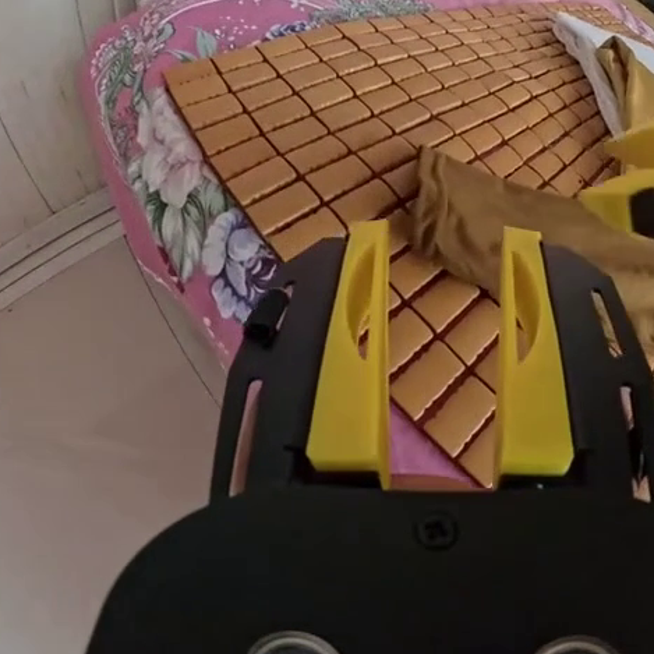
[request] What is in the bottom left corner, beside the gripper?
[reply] It is a plain, pale floor.
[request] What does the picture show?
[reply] A black gripper with yellow fingers is held over a bed with pink floral bedding, a brown tiled mat and some golden-brown fabric.
[request] Give an estimate of the distance between the point at (300, 96) and the bamboo mat at pixel (336, 126).
[reply] Roughly 3.6 centimeters.
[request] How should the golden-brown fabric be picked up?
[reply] Pinch a raised fold of it gently and lift slowly so it doesn't drag what's underneath.
